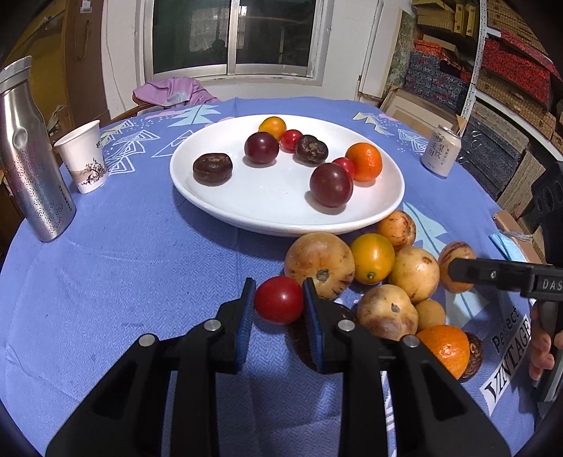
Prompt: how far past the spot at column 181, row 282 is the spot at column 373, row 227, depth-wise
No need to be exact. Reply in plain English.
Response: The gap is 5 cm.

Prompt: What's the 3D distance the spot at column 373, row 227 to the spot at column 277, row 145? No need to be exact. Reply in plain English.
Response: Around 14 cm.

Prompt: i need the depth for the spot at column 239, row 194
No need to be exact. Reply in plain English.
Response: Around 21 cm.

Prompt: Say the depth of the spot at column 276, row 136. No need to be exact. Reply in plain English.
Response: The depth is 27 cm.

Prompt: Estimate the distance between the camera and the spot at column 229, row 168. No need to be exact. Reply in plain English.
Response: The depth is 21 cm.

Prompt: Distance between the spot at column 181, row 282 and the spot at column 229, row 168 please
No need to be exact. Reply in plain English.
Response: 12 cm or so.

